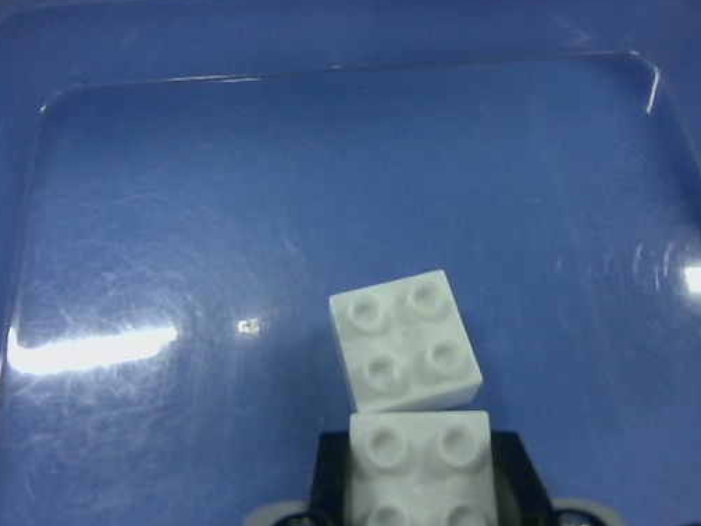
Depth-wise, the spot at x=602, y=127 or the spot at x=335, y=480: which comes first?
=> the spot at x=335, y=480
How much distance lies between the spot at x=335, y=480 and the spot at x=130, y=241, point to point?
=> roughly 10.5 cm
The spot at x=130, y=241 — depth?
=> roughly 20.0 cm
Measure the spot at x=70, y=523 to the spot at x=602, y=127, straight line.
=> roughly 20.0 cm
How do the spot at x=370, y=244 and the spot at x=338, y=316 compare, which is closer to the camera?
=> the spot at x=338, y=316
